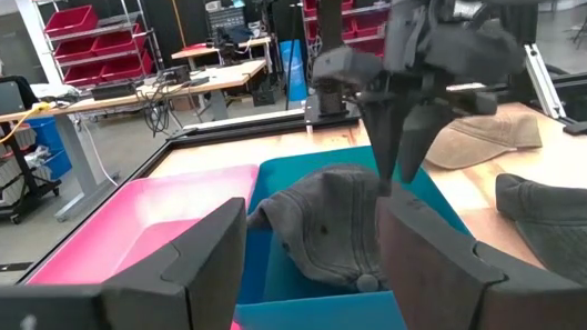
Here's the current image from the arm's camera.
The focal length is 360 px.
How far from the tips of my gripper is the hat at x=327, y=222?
25.8 cm

